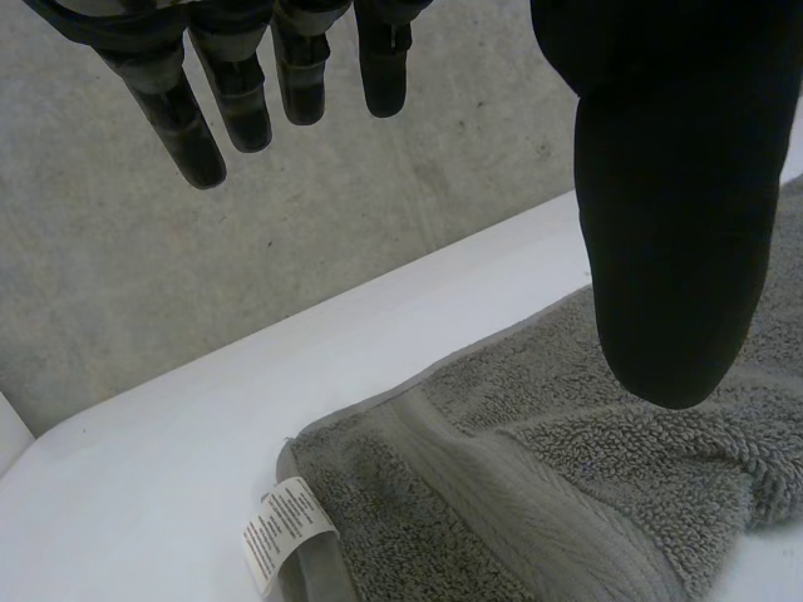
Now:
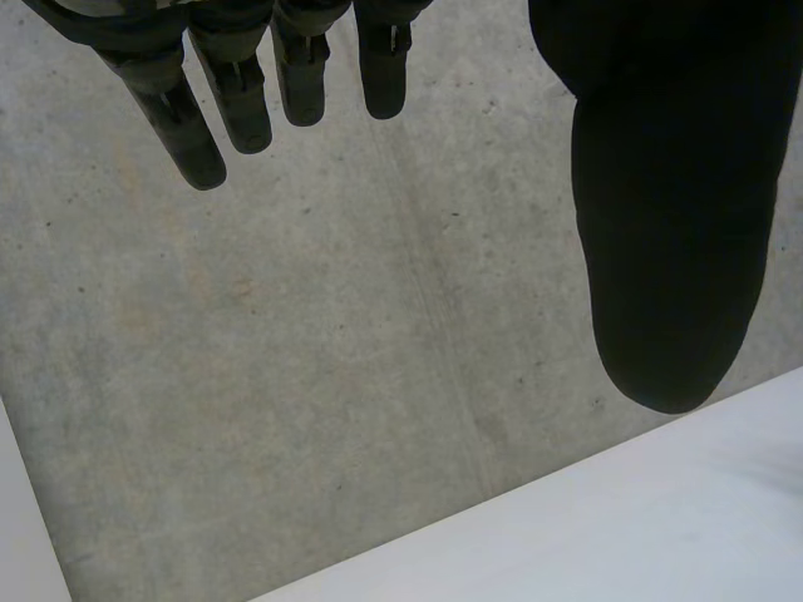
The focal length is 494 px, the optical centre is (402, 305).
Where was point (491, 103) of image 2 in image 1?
out of view
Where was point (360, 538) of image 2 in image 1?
[299, 296]
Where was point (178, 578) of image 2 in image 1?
[105, 345]
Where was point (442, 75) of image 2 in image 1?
out of view
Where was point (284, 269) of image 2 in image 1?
out of view
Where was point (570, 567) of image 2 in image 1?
[513, 271]
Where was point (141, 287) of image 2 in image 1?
out of view
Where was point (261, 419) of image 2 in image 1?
[169, 168]
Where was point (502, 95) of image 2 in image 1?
out of view
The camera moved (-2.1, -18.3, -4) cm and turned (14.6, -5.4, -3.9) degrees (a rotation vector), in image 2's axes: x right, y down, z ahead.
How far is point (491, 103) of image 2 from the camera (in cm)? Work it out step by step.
Match in image 1: out of view, so can't triangulate
Depth ≈ 75.8 cm
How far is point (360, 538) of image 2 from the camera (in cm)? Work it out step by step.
Match in image 1: (299, 296)
Lens distortion: small
With the camera's turn undone = (299, 296) rotated by (-14.6, 5.4, 3.9) degrees = (341, 418)
Disparity in y = 418 - 538 = -120 px
Pixels from centre = 418 - 305 = 113 px
Depth = (focal length × move down - pixels from centre × move ahead) / disparity = (494 × (-18.3) - 113 × (-4)) / (-120) = (-9040.2 - (-452)) / (-120) = -8588.2 / (-120) = 71.6 cm
